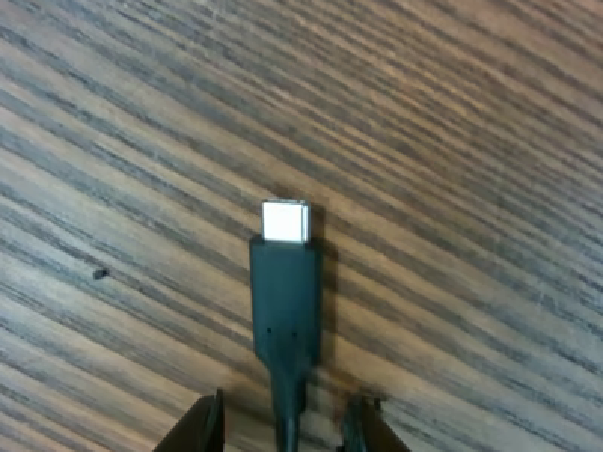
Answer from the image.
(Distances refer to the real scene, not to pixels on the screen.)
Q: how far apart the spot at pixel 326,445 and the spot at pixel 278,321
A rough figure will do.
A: That's roughly 31 millimeters.
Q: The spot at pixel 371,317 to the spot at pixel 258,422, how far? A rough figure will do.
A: Roughly 33 millimeters.
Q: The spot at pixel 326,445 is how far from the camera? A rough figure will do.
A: I'd estimate 98 millimeters.
